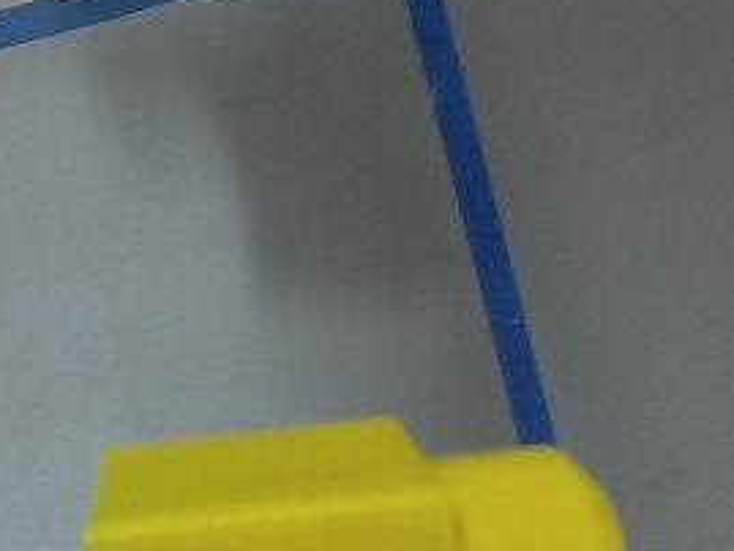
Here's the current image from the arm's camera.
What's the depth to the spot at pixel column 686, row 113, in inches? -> around 13.6 in
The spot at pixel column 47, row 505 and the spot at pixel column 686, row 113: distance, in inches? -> around 8.1 in
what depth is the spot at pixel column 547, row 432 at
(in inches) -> around 14.1 in
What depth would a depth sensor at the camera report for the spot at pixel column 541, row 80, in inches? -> around 13.4 in
